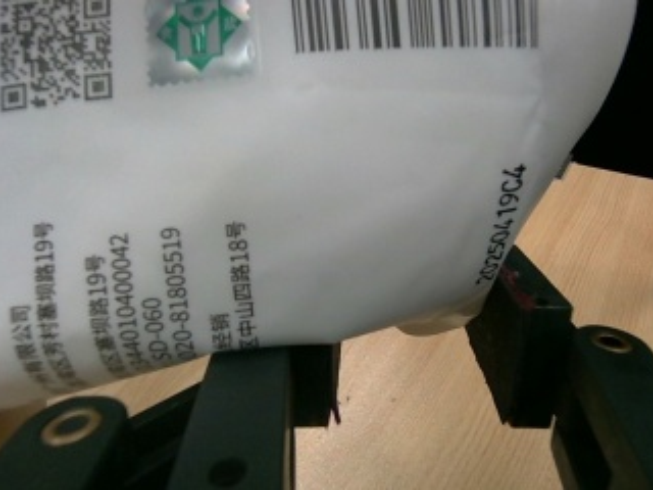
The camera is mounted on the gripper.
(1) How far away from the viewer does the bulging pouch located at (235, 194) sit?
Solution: 2.2 inches.
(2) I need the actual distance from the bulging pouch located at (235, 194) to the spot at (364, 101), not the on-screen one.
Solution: 0.8 inches.
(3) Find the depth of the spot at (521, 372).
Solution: 2.7 inches.
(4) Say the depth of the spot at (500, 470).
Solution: 6.3 inches.
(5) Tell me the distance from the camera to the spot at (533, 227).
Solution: 11.1 inches.
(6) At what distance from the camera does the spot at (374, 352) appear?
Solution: 8.4 inches.
